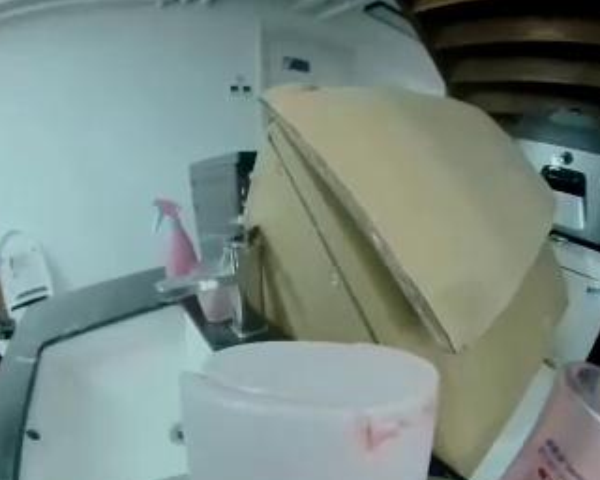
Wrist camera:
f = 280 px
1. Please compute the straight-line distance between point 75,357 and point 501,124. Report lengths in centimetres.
I'd say 268.6 cm.
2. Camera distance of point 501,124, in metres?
It's roughly 1.913 m from the lens.
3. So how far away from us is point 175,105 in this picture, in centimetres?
I'd say 222.7 cm.
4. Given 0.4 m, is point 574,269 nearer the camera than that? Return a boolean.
False
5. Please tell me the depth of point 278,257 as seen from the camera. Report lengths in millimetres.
Somewhere near 385 mm.
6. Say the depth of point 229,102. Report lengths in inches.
96.7 in or so.
